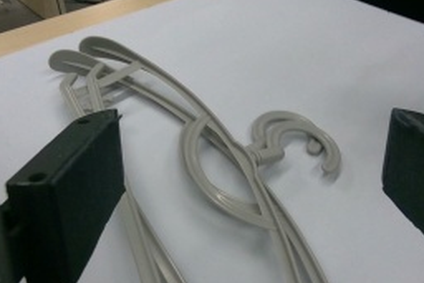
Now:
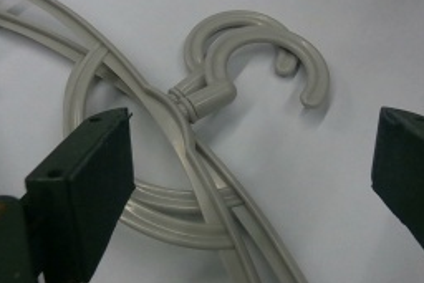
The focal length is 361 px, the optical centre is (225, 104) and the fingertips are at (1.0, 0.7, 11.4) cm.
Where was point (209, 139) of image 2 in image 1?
[265, 179]
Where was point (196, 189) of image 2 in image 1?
[258, 198]
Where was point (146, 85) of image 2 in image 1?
[233, 140]
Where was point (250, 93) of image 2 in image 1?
[290, 160]
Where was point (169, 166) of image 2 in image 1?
[242, 187]
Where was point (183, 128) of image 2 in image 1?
[253, 166]
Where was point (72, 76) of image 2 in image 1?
[185, 130]
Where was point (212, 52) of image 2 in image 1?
[271, 131]
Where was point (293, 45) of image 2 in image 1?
[320, 136]
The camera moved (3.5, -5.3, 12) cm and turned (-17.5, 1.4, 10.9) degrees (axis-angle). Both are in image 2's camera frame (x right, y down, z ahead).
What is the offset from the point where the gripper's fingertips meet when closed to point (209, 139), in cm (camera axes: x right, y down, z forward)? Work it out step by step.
Match in image 1: (265, 179)
Lens distortion: small
With the camera's turn undone = (265, 179) rotated by (17.5, -1.4, -10.9) degrees = (258, 60)
Parallax in y = 60 - 139 = -79 px
Pixels from centre = 60 - 104 = -44 px
Depth = (focal length * move down - pixels from centre * move ahead) / parallax = (361 * (-5.3) - (-44) * 12) / (-79) = (-1913.3 - (-528)) / (-79) = -1385.3 / (-79) = 17.5 cm
Right of the camera = (x - centre x) * depth / focal length = (209 - 225) * 17.5 / 361 = -0.8 cm
Down from the camera = (y - centre y) * depth / focal length = (139 - 104) * 17.5 / 361 = 1.7 cm
From the fingertips = (right, down, depth) - fingertips = (-0.8, 1.7, 17.5) - (1.0, 0.7, 11.4) = (-1.8, 1.0, 6.1) cm
Between the fingers? no
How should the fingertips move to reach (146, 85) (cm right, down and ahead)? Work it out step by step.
Match in image 1: (233, 140)
Lens distortion: small
With the camera's turn undone = (233, 140) rotated by (17.5, -1.4, -10.9) degrees = (220, 28)
Parallax in x = 220 - 146 = 74 px
Pixels from centre = 220 - 225 = -5 px
Depth = (focal length * move right - pixels from centre * move ahead) / parallax = (361 * 3.5 - (-5) * 12) / 74 = (1263.5 - (-60)) / 74 = 1323.5 / 74 = 17.9 cm
Right of the camera = (x - centre x) * depth / focal length = (146 - 225) * 17.9 / 361 = -3.9 cm
Down from the camera = (y - centre y) * depth / focal length = (85 - 104) * 17.9 / 361 = -0.9 cm
From the fingertips = (right, down, depth) - fingertips = (-3.9, -0.9, 17.9) - (1.0, 0.7, 11.4) = (-4.9, -1.6, 6.5) cm
Between the fingers? no
